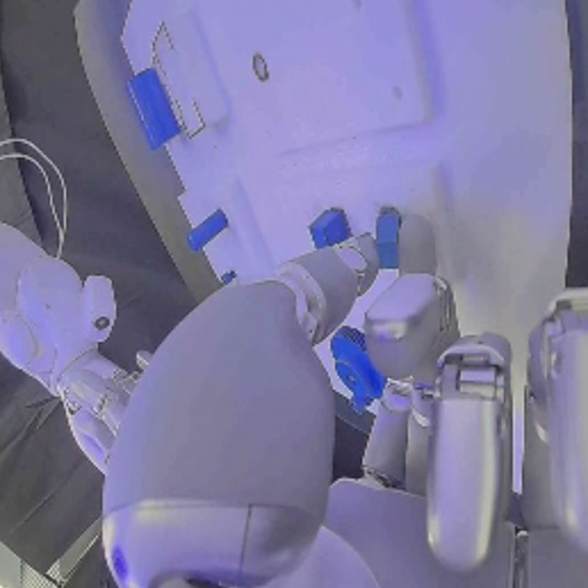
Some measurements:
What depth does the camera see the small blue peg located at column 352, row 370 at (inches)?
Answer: The camera is 8.2 in from the small blue peg located at column 352, row 370.
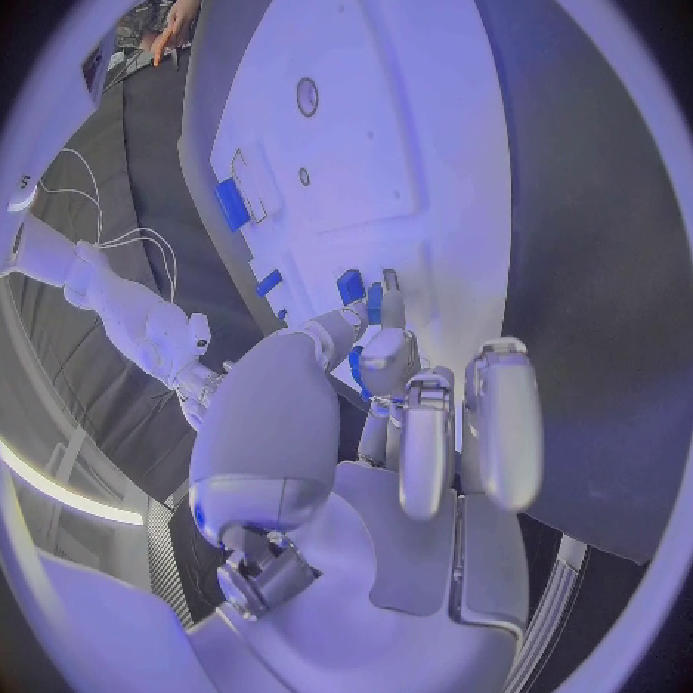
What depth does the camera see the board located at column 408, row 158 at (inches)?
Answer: The camera is 3.4 in from the board located at column 408, row 158.
